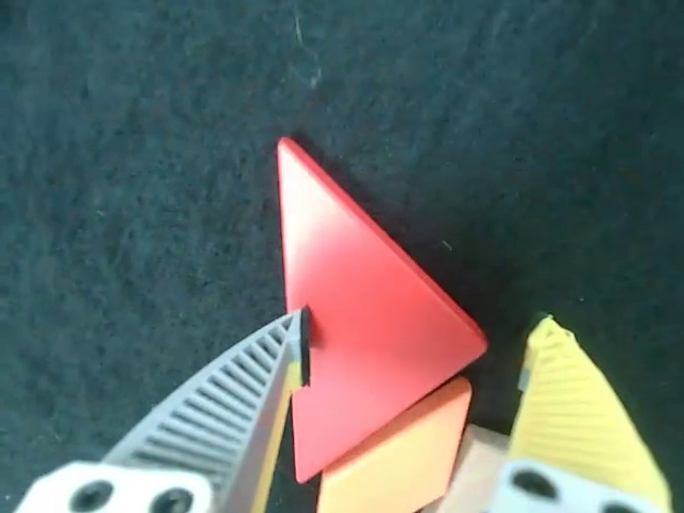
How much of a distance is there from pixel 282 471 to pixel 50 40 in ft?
0.441

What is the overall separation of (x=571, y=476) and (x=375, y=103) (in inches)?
3.39

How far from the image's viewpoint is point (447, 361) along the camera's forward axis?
0.125 metres

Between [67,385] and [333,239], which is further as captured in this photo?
[67,385]

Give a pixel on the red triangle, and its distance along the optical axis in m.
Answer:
[363, 310], 0.123 m

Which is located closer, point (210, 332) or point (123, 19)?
point (123, 19)

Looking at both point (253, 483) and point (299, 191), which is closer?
point (253, 483)

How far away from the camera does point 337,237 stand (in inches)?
4.70

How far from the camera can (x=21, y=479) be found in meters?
0.155

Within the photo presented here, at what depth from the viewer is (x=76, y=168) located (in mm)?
122

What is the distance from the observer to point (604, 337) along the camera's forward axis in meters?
0.138

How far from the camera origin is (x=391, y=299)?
121 mm

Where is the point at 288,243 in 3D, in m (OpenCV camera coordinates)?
(-0.011, -0.002, 0.123)

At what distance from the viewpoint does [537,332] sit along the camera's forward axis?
11.3 centimetres

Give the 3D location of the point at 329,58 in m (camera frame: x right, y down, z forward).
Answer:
(0.000, -0.045, 0.114)

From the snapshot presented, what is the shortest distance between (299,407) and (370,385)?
21 millimetres

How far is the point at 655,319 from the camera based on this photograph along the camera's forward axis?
0.136 meters

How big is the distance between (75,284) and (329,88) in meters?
0.086
